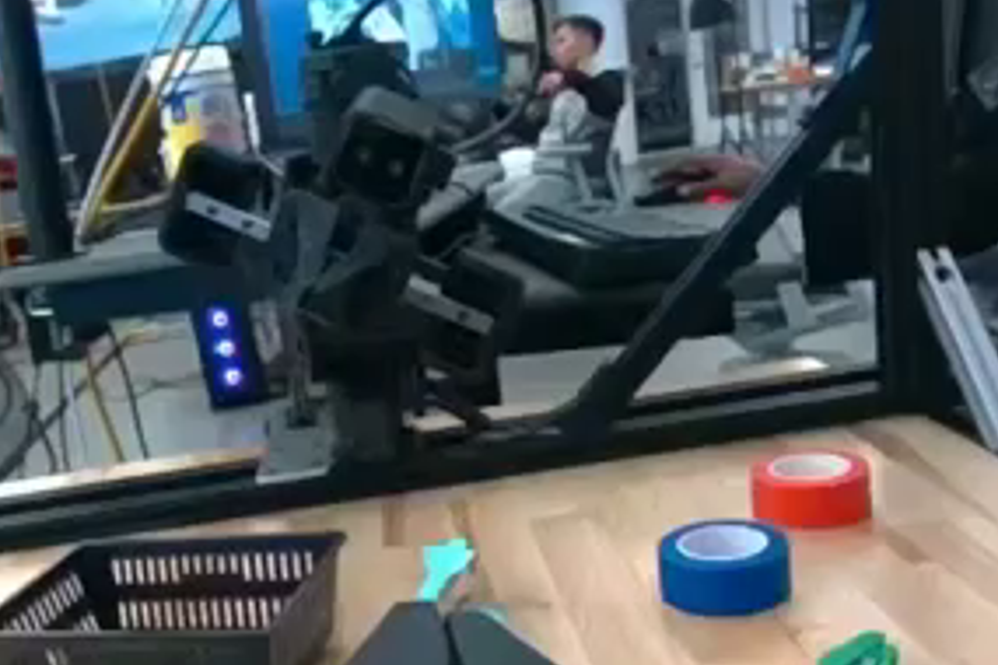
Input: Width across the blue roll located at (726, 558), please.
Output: 5.4 cm
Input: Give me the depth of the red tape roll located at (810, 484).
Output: 55.1 cm
